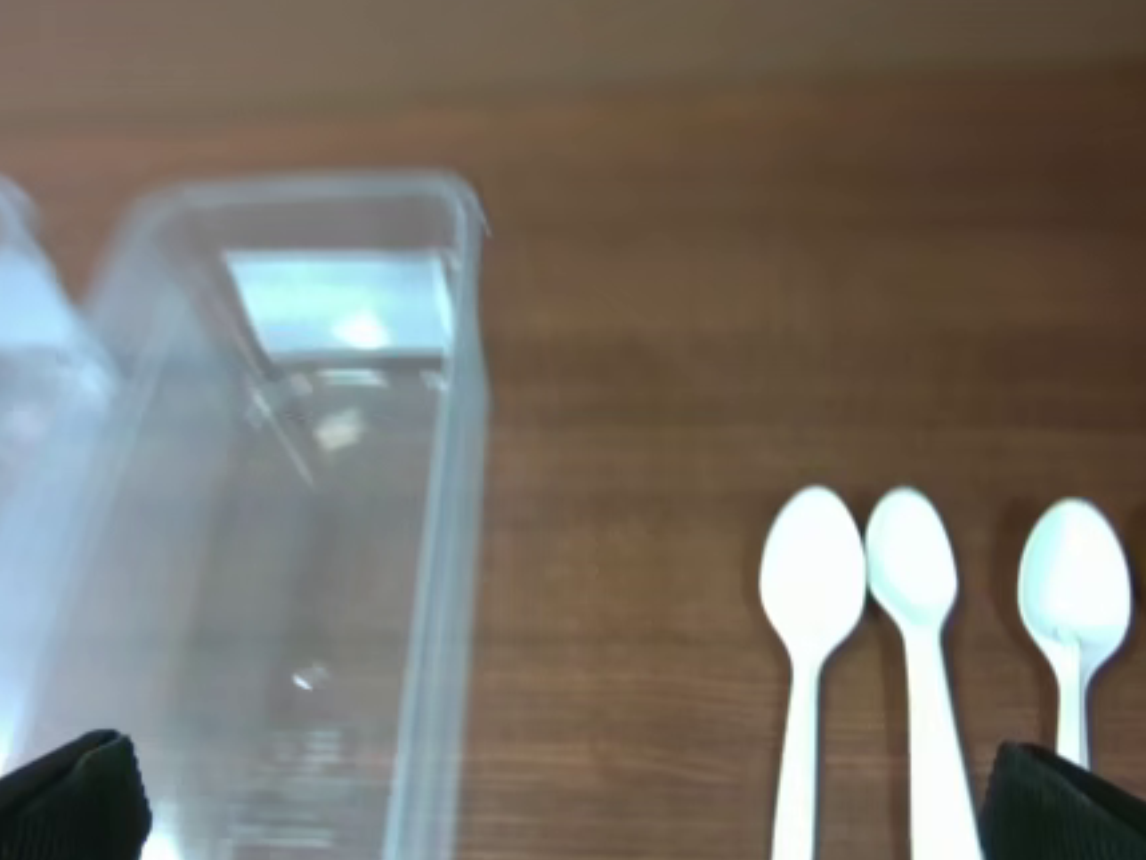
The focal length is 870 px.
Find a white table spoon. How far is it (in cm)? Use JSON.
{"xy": [1077, 586], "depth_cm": 30.9}
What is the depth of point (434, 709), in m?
0.313
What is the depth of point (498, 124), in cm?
50.2
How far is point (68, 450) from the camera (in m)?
0.389
